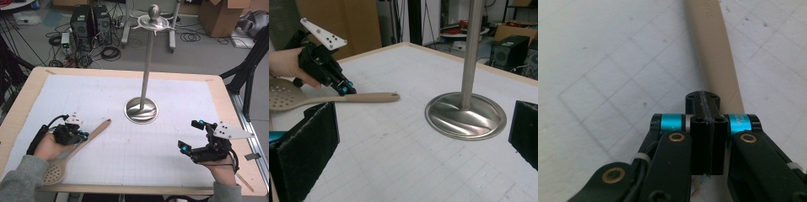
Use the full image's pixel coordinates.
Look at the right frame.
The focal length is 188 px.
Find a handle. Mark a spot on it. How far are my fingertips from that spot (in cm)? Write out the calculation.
Where the fingertips would meet: pixel (698, 111), depth: about 11.4 cm
Handle: pixel (715, 50), depth: about 9.8 cm
Forward = object depth - fingertip depth = 9.8 - 11.4 = -1.6 cm
Right of the fingertips: about 0.8 cm
Down from the fingertips: about -3.2 cm
Distance = sqrt(forward^2 + right^2 + down^2) = sqrt((-1.6)^2 + 0.8^2 + (-3.2)^2) = 3.7 cm
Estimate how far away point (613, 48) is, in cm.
12.8
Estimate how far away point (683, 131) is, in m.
0.07
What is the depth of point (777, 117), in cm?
11.4
